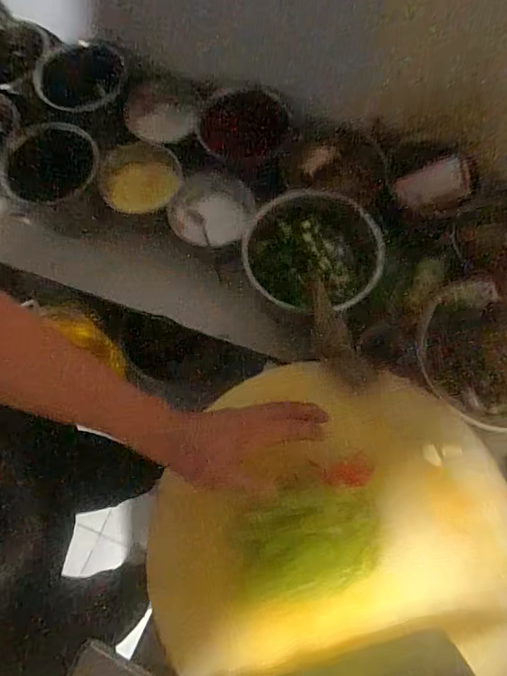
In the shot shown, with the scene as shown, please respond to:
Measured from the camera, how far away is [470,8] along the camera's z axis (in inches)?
18.09

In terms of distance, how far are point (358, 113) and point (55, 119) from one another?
1.447 ft

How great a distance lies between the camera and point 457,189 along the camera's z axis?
60.7 centimetres

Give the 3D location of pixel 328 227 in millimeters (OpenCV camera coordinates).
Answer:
(99, -146, 585)

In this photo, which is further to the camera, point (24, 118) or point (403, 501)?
point (24, 118)

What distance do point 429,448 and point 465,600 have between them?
153 mm

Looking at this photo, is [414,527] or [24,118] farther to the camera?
[24,118]

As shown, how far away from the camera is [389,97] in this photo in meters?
0.582

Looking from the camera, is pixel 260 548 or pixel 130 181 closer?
pixel 260 548

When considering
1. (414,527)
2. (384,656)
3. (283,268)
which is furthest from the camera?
(283,268)

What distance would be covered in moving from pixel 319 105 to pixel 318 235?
0.174 meters

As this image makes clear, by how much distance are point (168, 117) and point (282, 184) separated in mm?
187

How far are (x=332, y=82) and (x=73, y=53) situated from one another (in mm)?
389

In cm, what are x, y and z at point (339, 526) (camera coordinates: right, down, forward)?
(8.7, 19.1, 44.8)

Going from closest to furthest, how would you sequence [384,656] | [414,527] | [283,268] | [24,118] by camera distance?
[384,656]
[414,527]
[283,268]
[24,118]

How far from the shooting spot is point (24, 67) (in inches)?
25.57

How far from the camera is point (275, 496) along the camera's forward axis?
0.464 metres

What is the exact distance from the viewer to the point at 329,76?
55.3 centimetres

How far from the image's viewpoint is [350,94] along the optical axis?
0.569 metres

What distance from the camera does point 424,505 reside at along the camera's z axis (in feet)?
1.609

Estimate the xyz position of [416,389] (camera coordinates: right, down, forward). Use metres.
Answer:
(0.199, 0.063, 0.539)

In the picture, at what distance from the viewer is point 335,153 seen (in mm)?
659

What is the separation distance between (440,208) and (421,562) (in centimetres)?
45.3
